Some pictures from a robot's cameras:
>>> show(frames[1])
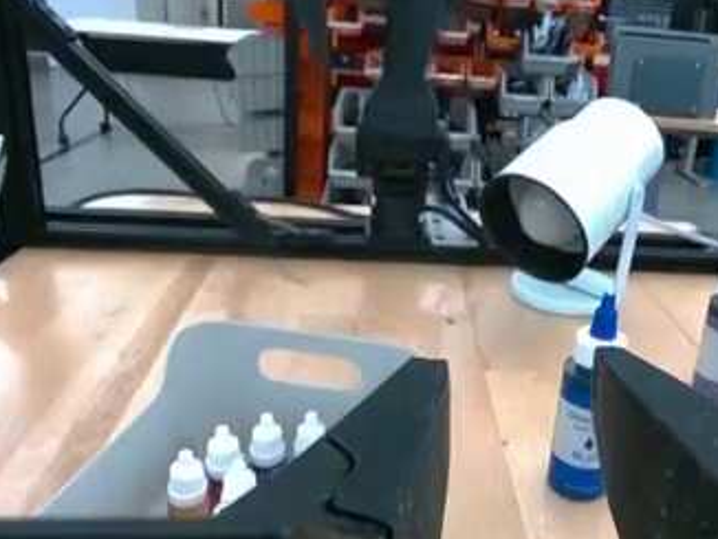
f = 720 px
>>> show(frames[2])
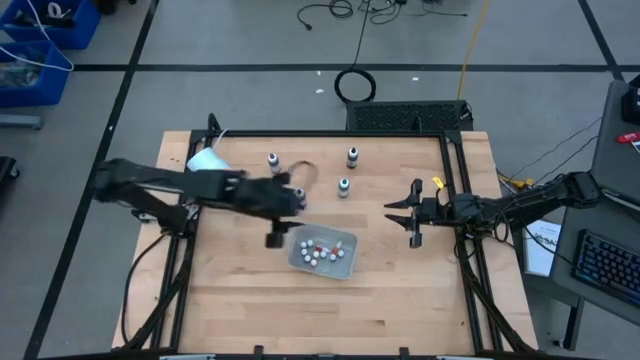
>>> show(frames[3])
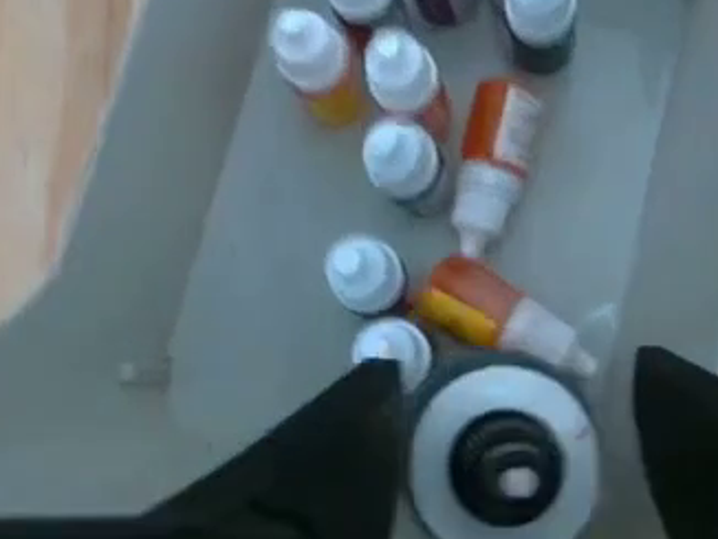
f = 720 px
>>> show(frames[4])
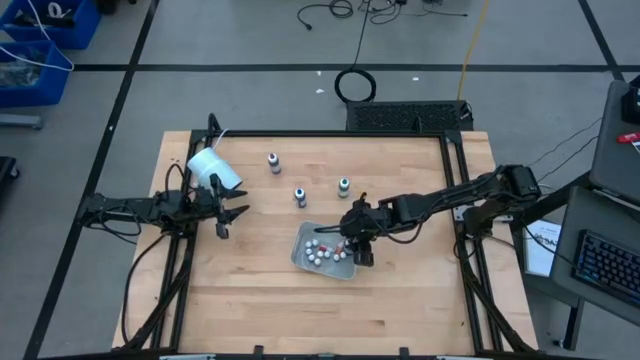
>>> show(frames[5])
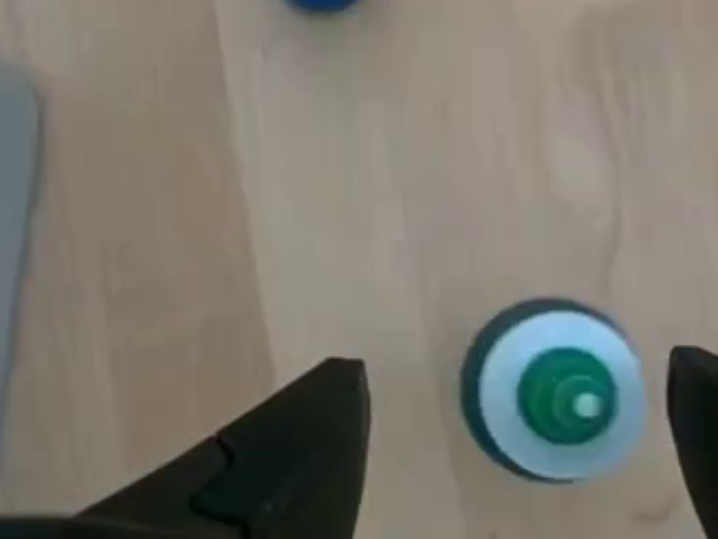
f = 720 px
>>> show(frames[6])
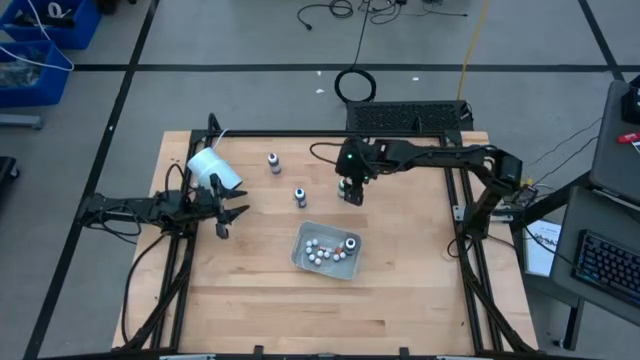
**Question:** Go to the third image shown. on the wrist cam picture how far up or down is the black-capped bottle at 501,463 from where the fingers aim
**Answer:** Around 3.2 centimetres down, I think.

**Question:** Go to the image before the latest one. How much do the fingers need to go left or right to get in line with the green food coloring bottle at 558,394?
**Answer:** Something like 0.5 centimetres to the right.

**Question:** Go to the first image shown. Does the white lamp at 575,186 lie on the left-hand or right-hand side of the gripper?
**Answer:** Looks like right.

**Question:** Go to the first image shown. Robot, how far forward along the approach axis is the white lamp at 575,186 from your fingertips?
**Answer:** About 41.8 centimetres.

